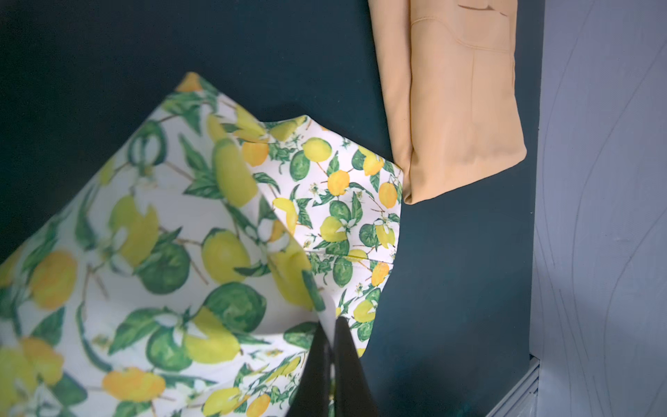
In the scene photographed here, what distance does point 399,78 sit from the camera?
22.2cm

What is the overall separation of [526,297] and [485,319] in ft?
0.455

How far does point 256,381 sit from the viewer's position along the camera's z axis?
134mm

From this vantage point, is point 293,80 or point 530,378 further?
point 530,378

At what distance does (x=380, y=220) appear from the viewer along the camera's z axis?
0.696ft

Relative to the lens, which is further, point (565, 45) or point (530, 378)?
point (530, 378)

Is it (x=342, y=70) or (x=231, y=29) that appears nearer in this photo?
(x=231, y=29)

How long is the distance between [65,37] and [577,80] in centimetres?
57.4

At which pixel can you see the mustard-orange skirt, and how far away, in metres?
[451, 90], 0.234 metres

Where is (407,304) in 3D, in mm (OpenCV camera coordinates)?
(92, 113, 277)

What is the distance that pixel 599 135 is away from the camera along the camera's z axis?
13.66 inches

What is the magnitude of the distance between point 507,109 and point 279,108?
0.286m

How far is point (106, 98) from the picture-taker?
137mm

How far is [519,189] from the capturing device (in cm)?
37.9

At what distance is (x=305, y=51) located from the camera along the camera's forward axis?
188mm

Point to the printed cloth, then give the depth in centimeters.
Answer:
(162,234), 10.7 centimeters

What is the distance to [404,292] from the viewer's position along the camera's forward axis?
27.2 centimetres

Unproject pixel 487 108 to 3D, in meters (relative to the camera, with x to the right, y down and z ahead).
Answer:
(0.180, -0.100, 0.267)

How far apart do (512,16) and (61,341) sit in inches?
19.34
